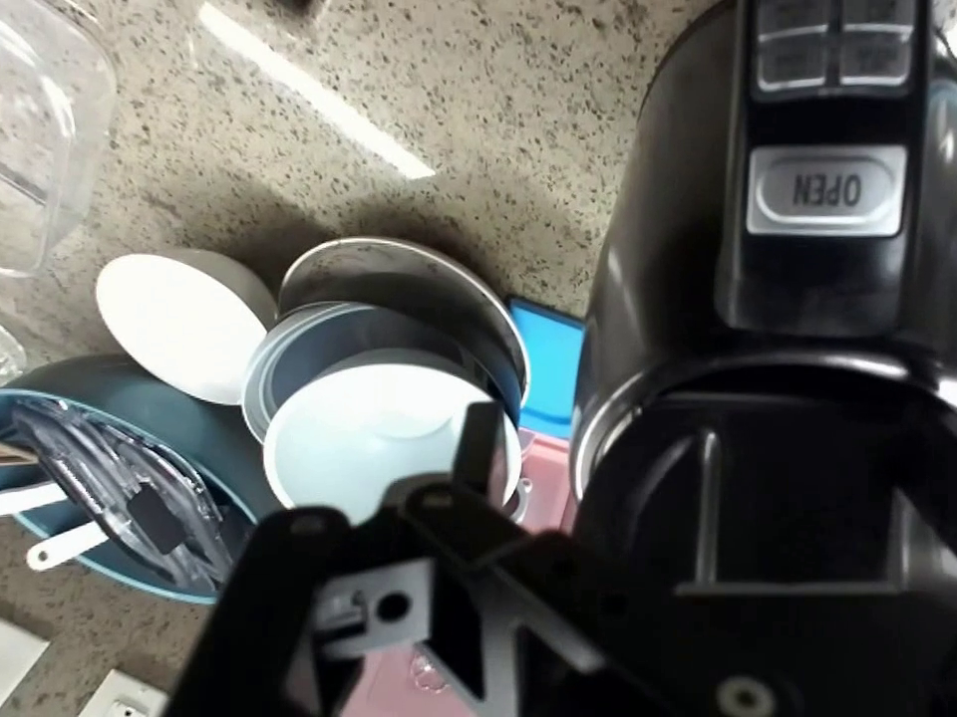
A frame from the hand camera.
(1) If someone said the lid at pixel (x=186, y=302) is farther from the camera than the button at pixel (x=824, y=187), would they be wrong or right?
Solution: right
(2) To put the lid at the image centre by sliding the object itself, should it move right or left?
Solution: right
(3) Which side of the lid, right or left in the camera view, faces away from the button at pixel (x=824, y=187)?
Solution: left
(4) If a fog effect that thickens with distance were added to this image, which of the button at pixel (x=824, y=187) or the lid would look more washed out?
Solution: the lid
